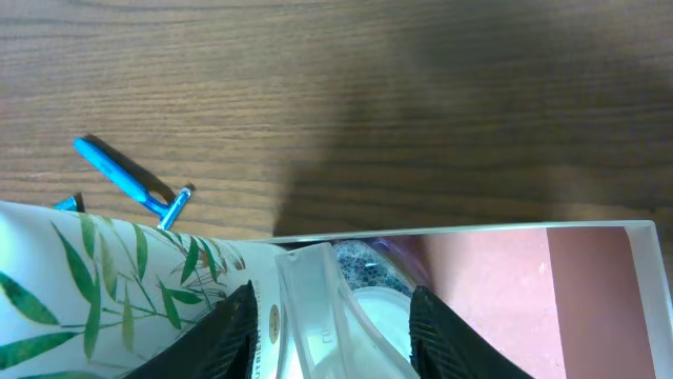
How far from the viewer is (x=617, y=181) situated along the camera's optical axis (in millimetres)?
220

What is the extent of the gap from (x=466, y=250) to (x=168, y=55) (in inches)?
11.02

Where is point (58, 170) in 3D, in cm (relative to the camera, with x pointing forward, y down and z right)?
(28.9, -1.5, -23.5)

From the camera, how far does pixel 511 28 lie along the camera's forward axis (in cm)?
24.3

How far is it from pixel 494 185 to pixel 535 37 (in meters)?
0.110

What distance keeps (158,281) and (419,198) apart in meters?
0.194

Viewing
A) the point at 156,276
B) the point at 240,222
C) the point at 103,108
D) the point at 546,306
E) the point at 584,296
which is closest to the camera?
the point at 156,276

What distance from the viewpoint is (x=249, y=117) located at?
0.266 m

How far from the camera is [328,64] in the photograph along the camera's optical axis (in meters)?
0.261

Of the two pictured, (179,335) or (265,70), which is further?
(265,70)

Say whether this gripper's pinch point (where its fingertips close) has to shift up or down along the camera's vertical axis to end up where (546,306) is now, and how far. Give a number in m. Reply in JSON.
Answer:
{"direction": "down", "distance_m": 0.041}

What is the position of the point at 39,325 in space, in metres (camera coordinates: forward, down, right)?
(0.050, 0.020, -0.043)

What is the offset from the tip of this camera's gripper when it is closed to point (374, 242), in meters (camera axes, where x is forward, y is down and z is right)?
(0.136, 0.002, 0.028)

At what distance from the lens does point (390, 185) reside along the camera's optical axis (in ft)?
0.797

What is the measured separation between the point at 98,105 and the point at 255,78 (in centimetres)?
14.2

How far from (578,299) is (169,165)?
0.296 m

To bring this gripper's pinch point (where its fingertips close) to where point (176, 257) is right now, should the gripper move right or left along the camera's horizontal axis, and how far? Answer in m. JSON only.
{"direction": "left", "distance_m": 0.036}

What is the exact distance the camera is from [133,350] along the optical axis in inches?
2.49

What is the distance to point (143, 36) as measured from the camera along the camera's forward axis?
0.291m

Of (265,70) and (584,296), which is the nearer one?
(584,296)

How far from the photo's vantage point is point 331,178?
0.250 metres

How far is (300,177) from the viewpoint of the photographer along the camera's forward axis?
0.834 feet

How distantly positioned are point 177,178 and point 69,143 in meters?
0.109

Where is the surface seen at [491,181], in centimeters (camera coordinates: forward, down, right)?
(23.2, -0.4, 10.8)

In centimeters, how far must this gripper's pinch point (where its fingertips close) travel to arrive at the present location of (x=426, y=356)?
2.7

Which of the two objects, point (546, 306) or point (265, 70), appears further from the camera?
point (265, 70)

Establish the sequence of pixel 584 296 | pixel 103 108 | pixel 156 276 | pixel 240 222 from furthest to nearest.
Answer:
pixel 103 108, pixel 240 222, pixel 584 296, pixel 156 276
